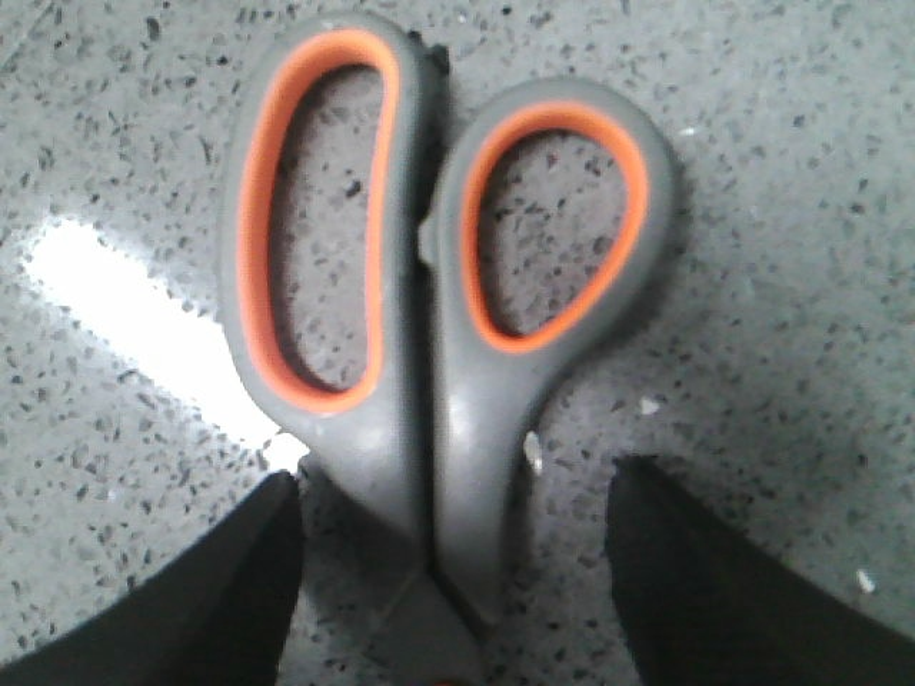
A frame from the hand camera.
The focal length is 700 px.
The three-part move needed to put the fingertips on the scissors is 0.007 metres left, 0.006 metres up and 0.007 metres forward.
